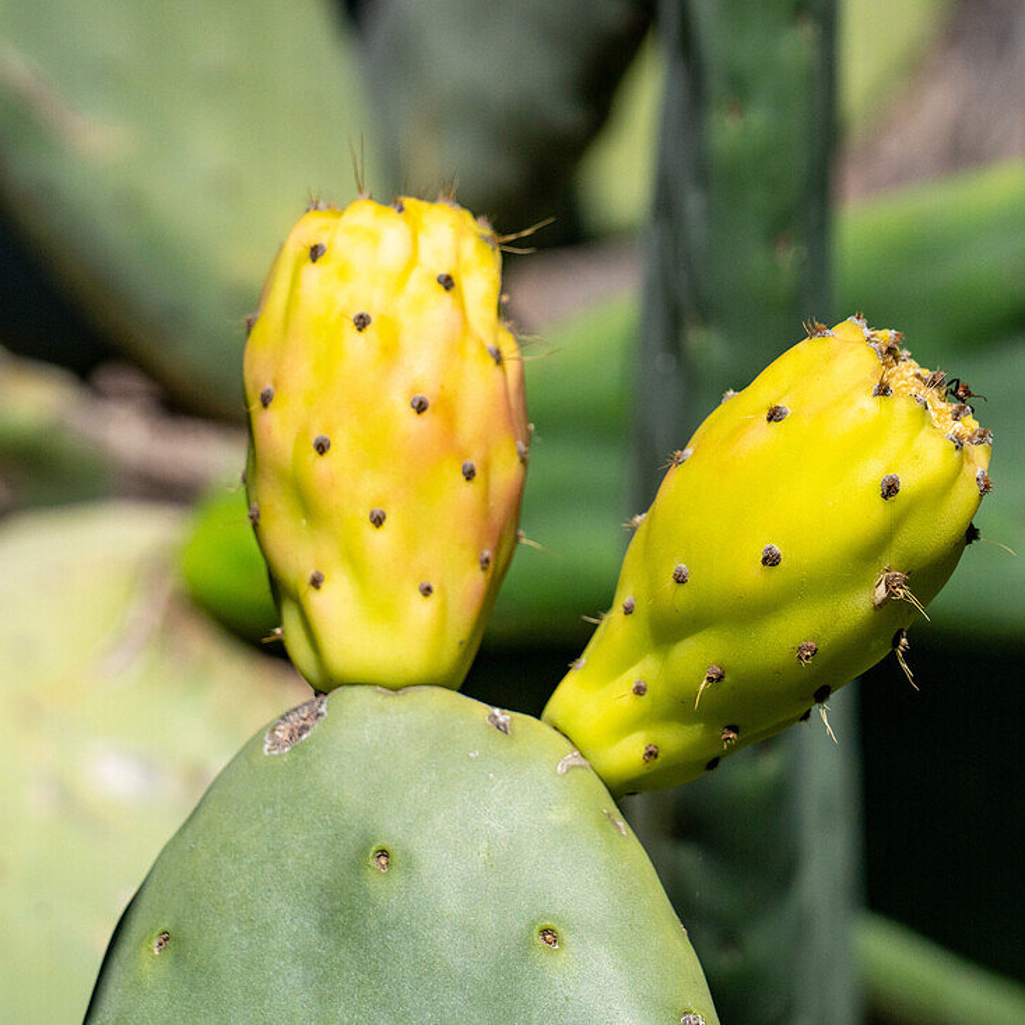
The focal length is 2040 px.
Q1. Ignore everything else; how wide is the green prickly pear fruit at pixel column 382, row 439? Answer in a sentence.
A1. I'd put it at 4.6 cm.

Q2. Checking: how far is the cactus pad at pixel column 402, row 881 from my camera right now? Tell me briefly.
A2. 32.1 cm or so.

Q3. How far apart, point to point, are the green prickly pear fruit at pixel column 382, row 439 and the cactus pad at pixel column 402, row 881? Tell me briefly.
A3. Close to 7.2 cm.

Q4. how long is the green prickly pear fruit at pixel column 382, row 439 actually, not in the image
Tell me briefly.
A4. close to 8.0 cm

